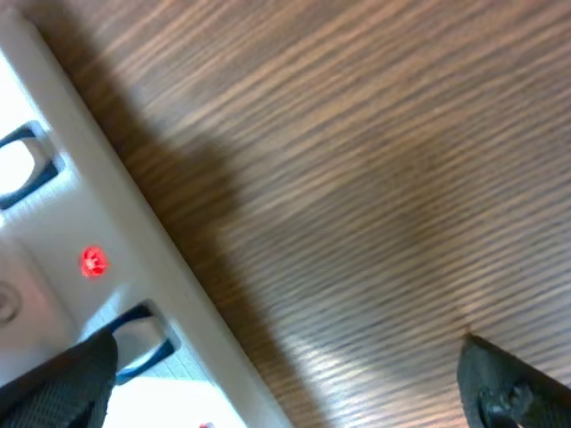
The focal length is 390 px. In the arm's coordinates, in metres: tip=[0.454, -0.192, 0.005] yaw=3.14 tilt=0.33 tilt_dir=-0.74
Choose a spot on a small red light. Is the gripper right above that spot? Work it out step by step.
Small red light: pixel (94, 262)
Spot straight below the gripper: (300, 324)
Offset right in the image ≈ -0.049 m
Offset up in the image ≈ 0.022 m
Image right, in the arm's axes = (cos(yaw), sin(yaw)) = (cos(3.14), sin(3.14)) = (-1.000, 0.002)
Image up, in the arm's axes = (-sin(yaw), cos(yaw)) = (-0.002, -1.000)
Move = offset right · image right + offset up · image up = -0.049 · (-1.000, 0.002) + 0.022 · (-0.002, -1.000) = (0.049, -0.022) m
Goal = tip + move = (0.454, -0.192) + (0.049, -0.022) = (0.503, -0.214) m
Distance to move = √(0.049² + (-0.022)²) = 0.054 m
Lined up (within 0.02 m)? 0.054 ≥ 0.02, so no
